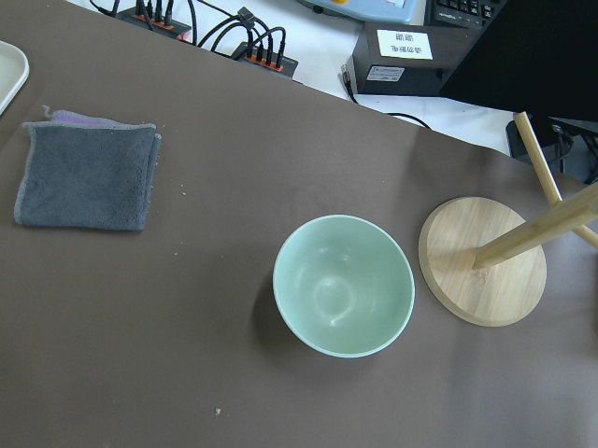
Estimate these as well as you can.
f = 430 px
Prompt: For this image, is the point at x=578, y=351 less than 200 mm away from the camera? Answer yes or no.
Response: No.

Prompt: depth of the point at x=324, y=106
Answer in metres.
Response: About 0.535 m.

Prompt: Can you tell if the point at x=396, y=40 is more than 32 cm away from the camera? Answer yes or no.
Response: Yes.

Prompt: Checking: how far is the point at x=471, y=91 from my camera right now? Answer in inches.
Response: It's roughly 20.8 in from the lens.

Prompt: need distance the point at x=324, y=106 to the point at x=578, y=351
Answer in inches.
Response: About 15.8 in, straight-line.

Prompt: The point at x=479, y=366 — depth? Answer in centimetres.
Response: That's 45.0 cm.

